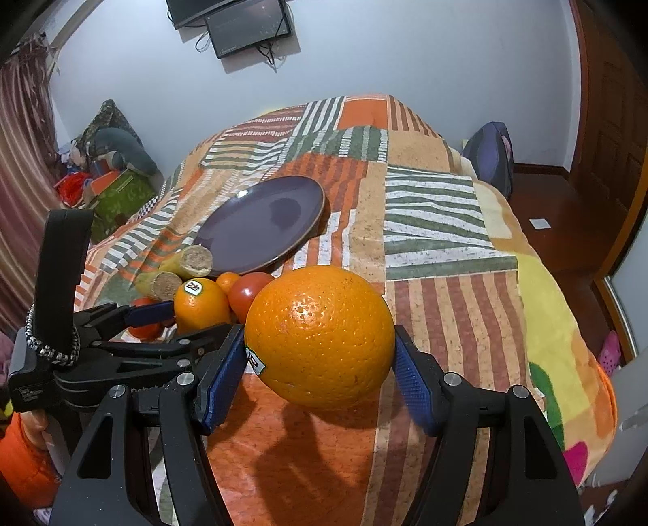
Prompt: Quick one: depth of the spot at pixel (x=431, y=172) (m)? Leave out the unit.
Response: 0.383

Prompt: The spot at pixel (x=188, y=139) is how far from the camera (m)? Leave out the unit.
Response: 1.245

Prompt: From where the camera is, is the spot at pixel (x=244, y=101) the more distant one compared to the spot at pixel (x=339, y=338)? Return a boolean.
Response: True

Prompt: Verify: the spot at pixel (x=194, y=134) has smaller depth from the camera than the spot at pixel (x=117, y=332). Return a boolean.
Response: False

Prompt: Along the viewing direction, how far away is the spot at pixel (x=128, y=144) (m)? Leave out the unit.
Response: 1.106

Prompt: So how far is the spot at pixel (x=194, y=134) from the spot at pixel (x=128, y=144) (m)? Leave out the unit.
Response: 0.475

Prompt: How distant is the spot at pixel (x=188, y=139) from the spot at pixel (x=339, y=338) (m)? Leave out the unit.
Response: 1.627

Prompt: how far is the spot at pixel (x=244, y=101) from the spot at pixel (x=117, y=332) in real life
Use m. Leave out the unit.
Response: 1.366

